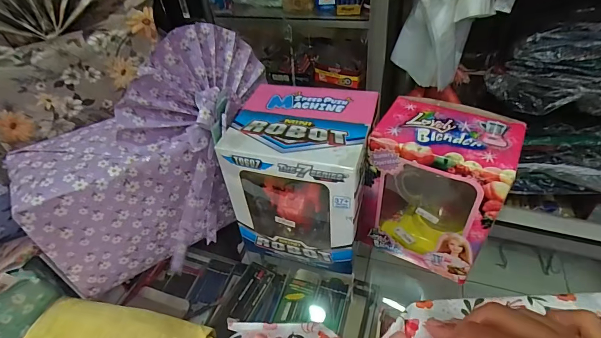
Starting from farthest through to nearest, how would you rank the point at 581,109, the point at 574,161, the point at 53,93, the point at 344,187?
the point at 574,161, the point at 581,109, the point at 53,93, the point at 344,187

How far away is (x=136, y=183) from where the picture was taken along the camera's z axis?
30.2cm

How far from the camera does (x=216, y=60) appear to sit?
338 mm

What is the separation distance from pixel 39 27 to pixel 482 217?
17.18 inches

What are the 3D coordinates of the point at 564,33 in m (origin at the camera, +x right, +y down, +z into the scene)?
(0.615, -0.316, 0.787)

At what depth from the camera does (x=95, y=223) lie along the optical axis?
298 millimetres

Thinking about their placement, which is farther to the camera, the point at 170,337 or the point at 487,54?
the point at 487,54

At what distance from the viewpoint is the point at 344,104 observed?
1.066ft

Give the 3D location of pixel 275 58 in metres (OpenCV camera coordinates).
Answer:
(-0.089, -0.389, 1.191)

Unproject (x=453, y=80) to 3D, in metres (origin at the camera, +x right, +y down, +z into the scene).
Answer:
(0.413, -0.237, 0.912)

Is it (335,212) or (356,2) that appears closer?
(335,212)

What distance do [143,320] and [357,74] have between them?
907 millimetres

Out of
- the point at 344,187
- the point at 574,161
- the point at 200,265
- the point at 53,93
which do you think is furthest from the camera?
the point at 574,161

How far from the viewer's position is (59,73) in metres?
0.323

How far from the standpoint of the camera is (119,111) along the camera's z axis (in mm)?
285

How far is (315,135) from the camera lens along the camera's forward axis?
284mm

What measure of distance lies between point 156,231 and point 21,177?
12.1 cm

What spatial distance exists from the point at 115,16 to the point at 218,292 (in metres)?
0.426

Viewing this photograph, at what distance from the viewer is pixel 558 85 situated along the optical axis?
0.847 metres

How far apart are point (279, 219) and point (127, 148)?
15.1 cm

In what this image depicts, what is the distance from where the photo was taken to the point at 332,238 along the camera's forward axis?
0.310 meters

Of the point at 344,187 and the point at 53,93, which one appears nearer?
the point at 344,187

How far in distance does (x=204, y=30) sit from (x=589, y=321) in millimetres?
350
